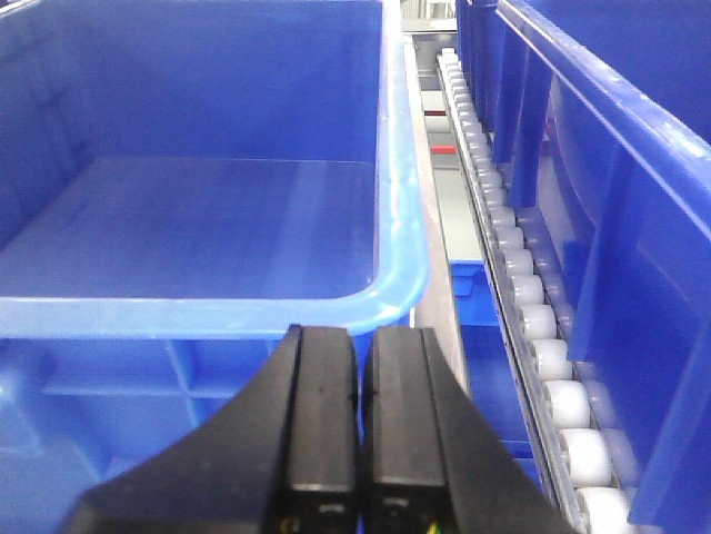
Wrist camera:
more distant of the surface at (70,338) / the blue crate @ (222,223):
the blue crate @ (222,223)
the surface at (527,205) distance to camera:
45.6cm
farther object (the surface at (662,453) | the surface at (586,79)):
the surface at (586,79)
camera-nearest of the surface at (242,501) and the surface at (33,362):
the surface at (242,501)
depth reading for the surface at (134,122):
52.6cm
